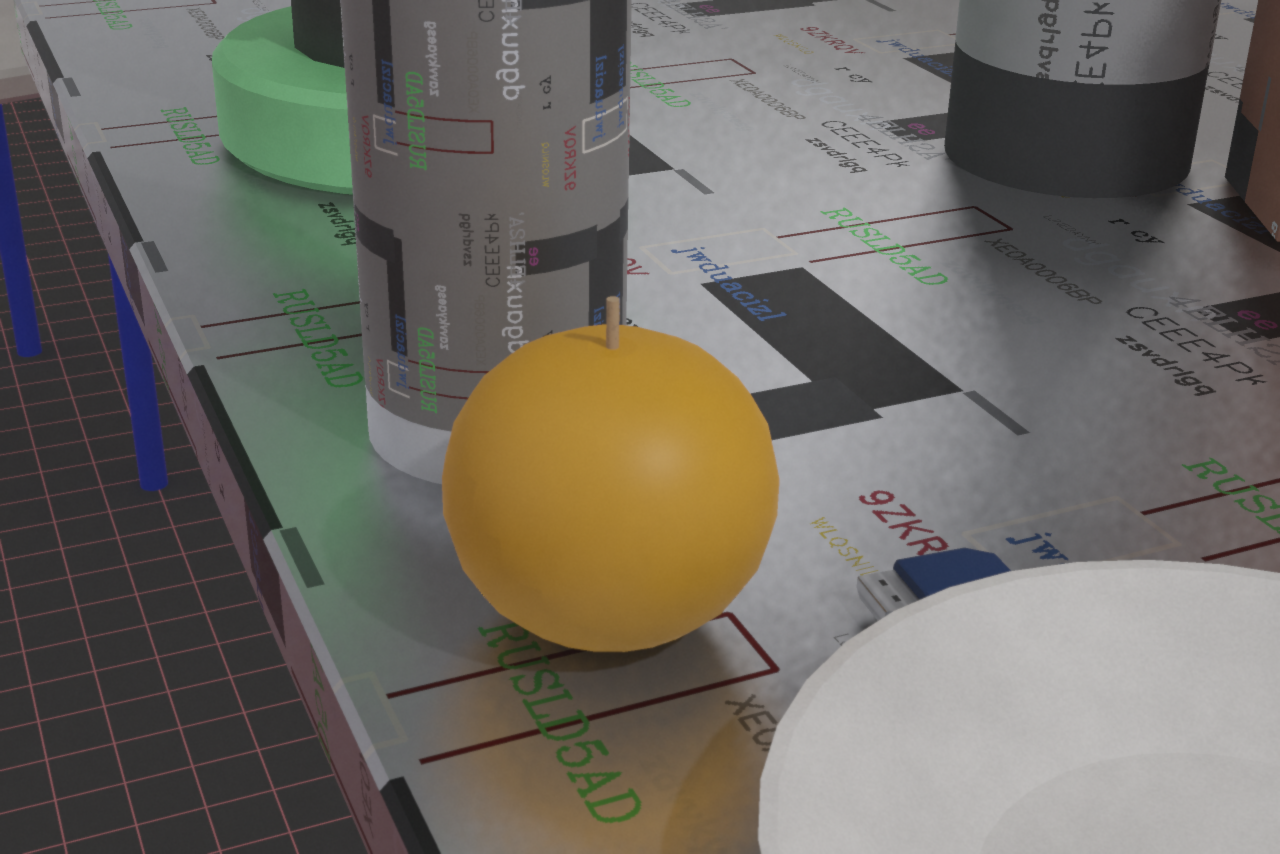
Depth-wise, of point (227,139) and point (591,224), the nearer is point (591,224).
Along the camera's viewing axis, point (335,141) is 567 mm out.
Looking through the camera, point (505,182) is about 373 mm away.
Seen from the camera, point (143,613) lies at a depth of 1588 mm.
